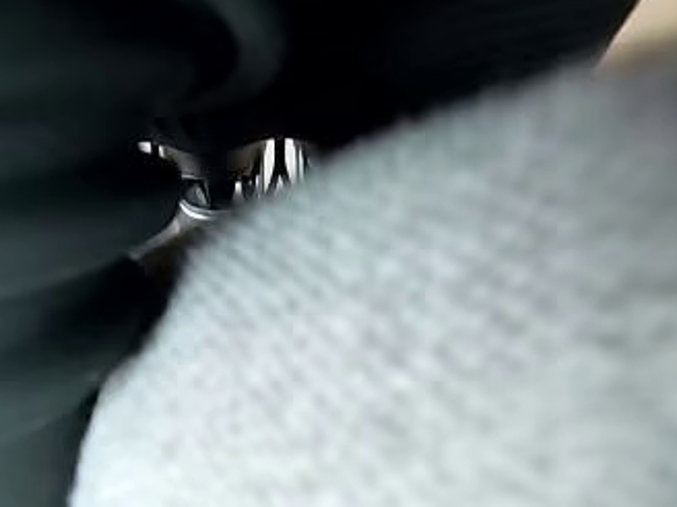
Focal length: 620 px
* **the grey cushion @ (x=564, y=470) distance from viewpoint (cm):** 7.0
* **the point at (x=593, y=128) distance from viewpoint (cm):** 8.7
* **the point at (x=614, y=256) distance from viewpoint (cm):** 8.3
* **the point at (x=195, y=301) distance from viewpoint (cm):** 6.2
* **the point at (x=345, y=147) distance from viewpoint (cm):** 7.4
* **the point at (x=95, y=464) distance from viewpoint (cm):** 6.4
